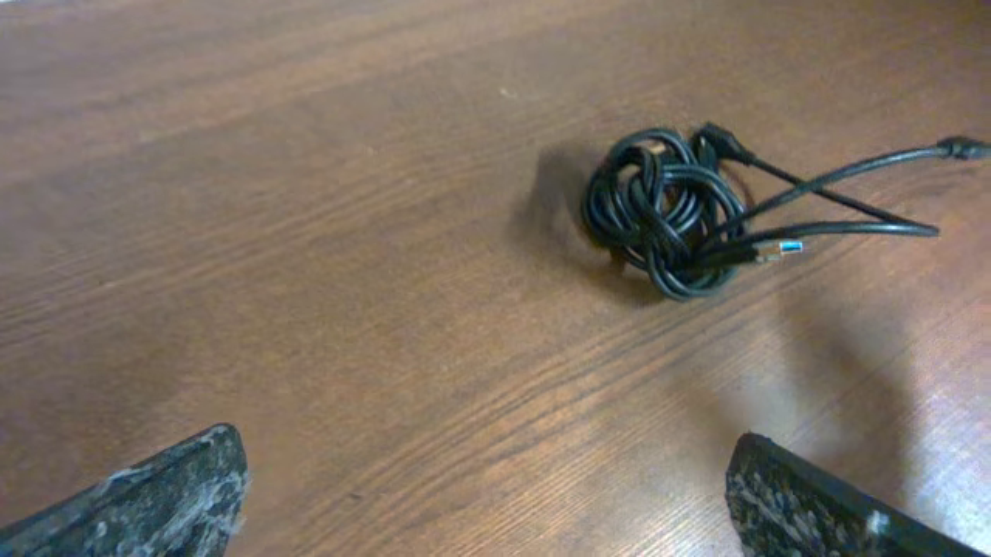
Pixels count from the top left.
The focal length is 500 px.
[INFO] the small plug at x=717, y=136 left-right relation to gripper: right
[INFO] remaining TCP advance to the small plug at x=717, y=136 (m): 0.30
